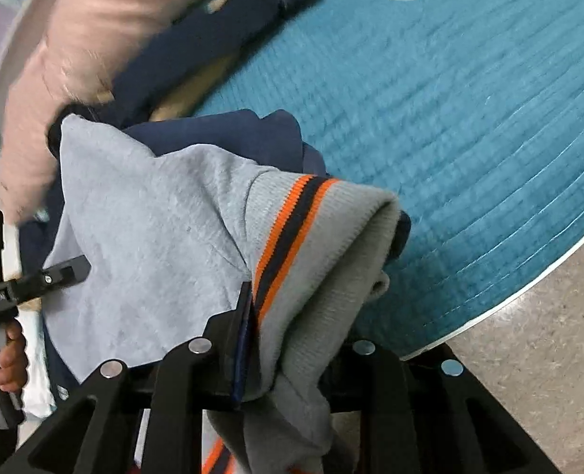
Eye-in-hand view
Question: Taking the spot at (80, 165) as the closer one, how much farther is the spot at (112, 4)? Report lengths in m.
Answer: Approximately 0.11 m.

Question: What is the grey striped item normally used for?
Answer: Wearing on the body

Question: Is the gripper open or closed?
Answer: Partly closed, around grey fabric

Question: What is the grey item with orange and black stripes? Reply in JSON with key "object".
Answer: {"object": "garment"}

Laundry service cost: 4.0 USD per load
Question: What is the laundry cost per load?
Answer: The laundry service costs 4.0 USD per load.

Question: How far would I have to move to get from the spot at (301, 404) to the spot at (112, 4) in a straight line? Report lengths in m.
Answer: Approximately 0.55 m.

